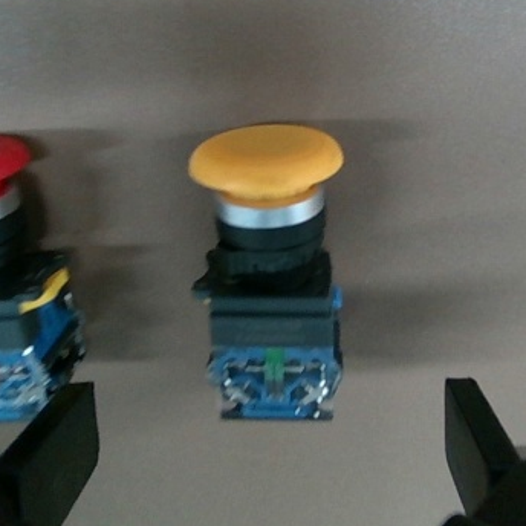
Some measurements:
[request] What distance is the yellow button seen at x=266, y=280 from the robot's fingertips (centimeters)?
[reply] Roughly 3.3 centimeters
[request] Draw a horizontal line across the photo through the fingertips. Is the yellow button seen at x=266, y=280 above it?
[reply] Yes
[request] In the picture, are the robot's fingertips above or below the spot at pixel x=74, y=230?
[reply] Below
